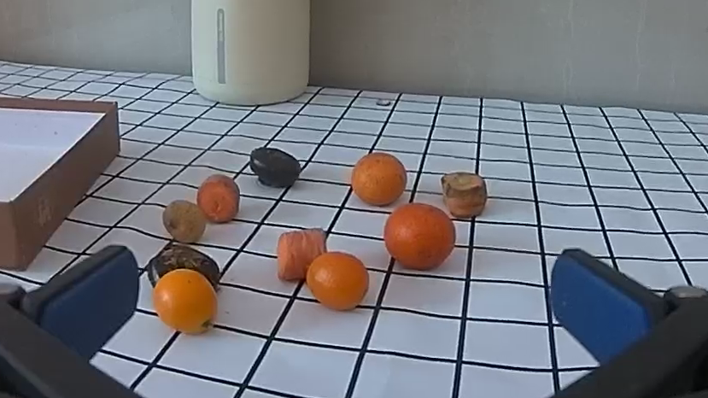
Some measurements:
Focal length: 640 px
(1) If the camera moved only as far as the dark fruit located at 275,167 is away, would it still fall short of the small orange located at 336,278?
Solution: no
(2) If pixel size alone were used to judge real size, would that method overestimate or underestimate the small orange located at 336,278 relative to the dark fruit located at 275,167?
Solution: overestimate
